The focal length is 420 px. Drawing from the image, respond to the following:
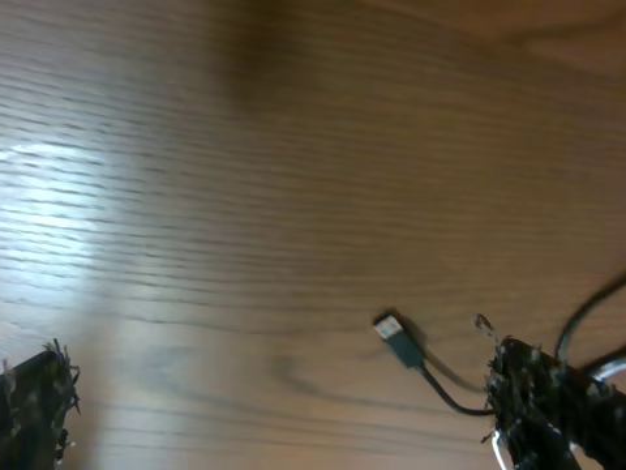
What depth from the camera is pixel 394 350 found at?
9.94 inches

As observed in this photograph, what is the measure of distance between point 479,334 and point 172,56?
0.768 ft

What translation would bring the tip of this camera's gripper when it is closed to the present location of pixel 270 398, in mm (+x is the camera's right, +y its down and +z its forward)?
(-16, 68, 169)

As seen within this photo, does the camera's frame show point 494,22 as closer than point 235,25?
No

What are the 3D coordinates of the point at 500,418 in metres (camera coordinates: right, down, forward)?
(0.036, 0.036, 0.087)

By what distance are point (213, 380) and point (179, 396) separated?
0.02m

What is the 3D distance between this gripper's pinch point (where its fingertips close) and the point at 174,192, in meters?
0.11

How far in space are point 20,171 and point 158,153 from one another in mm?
56

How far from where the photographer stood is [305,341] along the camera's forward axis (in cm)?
24.4

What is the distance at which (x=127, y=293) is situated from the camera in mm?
199

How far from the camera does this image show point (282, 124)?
0.17 m

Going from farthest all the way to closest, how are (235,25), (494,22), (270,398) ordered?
1. (270,398)
2. (494,22)
3. (235,25)

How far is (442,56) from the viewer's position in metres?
0.18

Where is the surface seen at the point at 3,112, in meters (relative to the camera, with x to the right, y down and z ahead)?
(-0.116, -0.046, 0.145)

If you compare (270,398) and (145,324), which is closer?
(145,324)

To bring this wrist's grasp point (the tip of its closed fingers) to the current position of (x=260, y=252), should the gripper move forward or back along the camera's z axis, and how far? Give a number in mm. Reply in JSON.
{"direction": "forward", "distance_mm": 110}

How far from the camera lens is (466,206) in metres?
0.22

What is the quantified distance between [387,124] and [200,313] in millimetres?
130

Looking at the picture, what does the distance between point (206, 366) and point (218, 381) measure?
1.6cm

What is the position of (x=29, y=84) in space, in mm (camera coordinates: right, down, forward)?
(-103, -55, 143)

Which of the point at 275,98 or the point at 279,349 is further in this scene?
the point at 279,349

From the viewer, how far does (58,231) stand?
17.5cm

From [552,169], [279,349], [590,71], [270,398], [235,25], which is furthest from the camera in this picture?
[270,398]

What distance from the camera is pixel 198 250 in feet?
0.64

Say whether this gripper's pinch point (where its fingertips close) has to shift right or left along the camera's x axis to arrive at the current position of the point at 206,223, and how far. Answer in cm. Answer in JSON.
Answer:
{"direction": "left", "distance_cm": 3.8}

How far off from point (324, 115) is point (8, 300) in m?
0.17

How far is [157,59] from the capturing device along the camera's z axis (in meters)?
0.15
